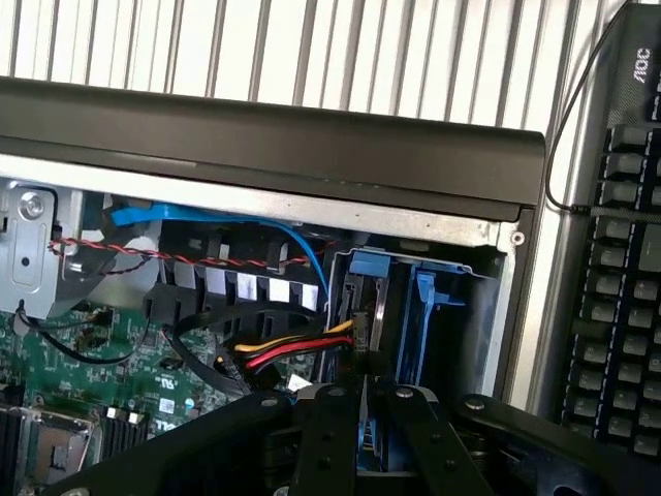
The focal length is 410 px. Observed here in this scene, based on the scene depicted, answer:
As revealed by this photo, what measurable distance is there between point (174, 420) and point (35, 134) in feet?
0.839

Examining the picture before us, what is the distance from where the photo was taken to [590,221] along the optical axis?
0.954 ft

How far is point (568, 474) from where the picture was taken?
0.263 feet

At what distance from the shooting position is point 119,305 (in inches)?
14.13

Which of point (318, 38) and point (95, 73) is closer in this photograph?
point (318, 38)

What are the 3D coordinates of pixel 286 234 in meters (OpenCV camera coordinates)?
(-0.025, -0.011, 0.234)

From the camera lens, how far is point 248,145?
16.8cm

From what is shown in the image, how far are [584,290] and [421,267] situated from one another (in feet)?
0.546

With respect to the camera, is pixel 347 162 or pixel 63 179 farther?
pixel 63 179

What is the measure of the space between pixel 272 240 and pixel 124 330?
7.93 inches

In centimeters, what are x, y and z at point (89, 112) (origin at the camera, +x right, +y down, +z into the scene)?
(-10.7, -6.3, 18.0)

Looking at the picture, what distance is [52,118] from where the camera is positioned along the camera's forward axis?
183 millimetres

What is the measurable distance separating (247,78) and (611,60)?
0.935 ft

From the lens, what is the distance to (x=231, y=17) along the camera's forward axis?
1.157 ft

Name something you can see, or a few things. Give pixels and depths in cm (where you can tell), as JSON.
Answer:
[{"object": "blue cable", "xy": [311, 256]}, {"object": "keyboard", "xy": [620, 269], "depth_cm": 27.6}, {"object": "empty blue bracket", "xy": [429, 311], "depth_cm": 19.2}, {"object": "disk", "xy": [378, 302], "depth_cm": 18.3}]

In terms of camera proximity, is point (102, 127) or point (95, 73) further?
point (95, 73)

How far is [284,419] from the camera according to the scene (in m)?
0.097

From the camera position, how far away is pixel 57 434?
362 millimetres
